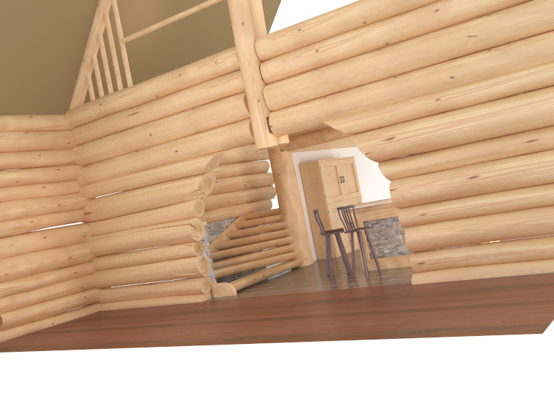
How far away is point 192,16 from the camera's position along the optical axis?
15.5 meters

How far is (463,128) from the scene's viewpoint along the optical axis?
8.97 m

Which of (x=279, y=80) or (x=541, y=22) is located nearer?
(x=541, y=22)

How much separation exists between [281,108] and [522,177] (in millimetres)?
4268

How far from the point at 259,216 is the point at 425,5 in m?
7.55

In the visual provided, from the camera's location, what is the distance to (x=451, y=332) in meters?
6.51

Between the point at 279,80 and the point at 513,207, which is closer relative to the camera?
the point at 513,207

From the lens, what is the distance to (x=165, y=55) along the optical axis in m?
15.5

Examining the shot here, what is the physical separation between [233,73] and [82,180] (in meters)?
4.72

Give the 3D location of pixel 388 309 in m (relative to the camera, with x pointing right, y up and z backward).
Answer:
(1.45, -1.32, -8.27)

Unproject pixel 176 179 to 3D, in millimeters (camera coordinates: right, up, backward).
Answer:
(-1993, 565, -12724)

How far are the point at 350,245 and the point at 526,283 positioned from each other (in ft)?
26.5

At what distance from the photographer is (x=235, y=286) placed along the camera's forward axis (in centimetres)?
1258

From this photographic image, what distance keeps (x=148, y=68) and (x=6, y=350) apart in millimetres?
7303

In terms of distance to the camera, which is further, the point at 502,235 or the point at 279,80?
the point at 279,80

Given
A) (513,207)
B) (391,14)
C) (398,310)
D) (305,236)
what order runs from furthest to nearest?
(305,236) → (391,14) → (513,207) → (398,310)

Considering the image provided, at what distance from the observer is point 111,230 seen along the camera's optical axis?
1393cm

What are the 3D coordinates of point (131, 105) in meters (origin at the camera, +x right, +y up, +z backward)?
(-2.96, 2.09, -13.09)

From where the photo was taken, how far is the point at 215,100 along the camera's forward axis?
11872mm

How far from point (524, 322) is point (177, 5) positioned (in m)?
11.5

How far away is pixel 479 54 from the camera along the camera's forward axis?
883 cm

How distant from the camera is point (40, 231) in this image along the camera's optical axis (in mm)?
13497

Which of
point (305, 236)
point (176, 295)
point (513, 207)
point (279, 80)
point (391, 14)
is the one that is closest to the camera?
point (513, 207)
